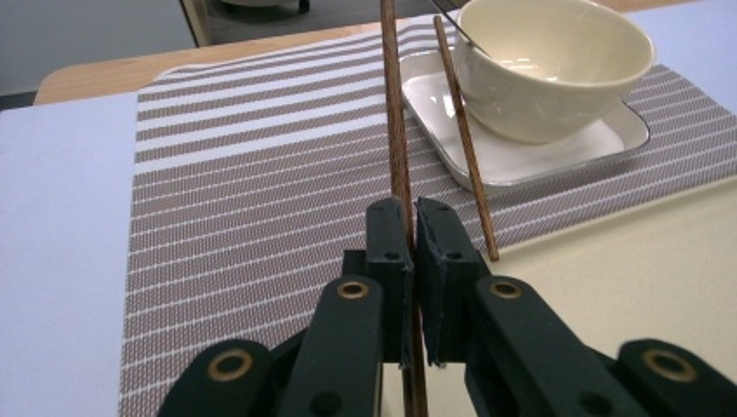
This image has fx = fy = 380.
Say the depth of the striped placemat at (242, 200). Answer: 9.2 inches
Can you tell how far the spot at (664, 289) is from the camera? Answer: 7.8 inches
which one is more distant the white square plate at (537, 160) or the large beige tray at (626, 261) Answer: The white square plate
